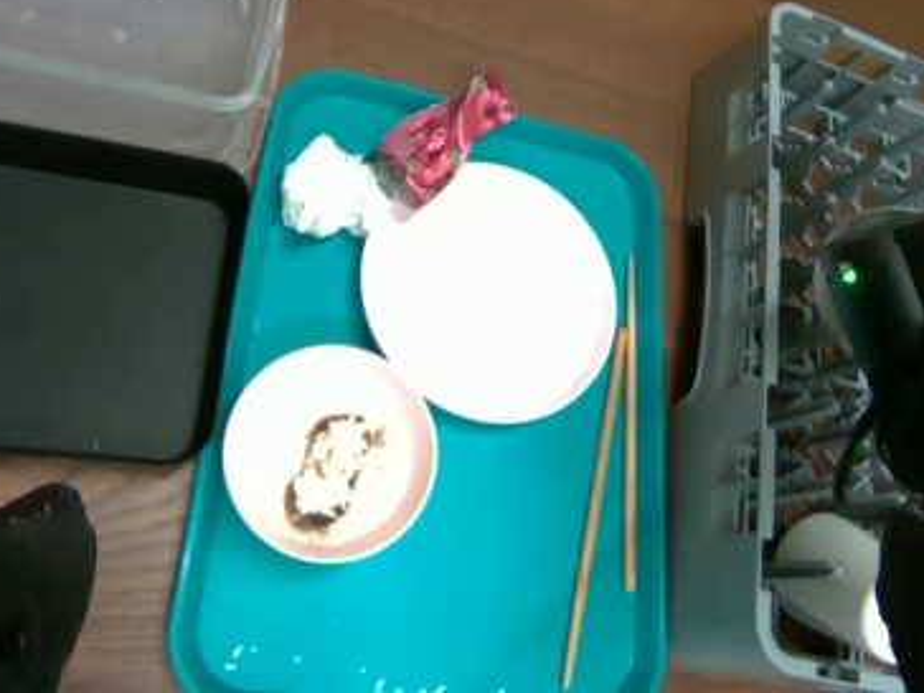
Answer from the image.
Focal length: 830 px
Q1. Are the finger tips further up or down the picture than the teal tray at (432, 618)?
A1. up

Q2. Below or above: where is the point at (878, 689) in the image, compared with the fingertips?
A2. below

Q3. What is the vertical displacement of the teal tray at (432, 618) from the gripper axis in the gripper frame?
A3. 349 mm down

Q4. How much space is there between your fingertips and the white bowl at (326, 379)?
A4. 410 mm

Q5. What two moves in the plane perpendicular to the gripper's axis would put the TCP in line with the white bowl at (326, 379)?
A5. 98 mm left, 219 mm down

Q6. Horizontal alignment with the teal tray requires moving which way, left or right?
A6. left

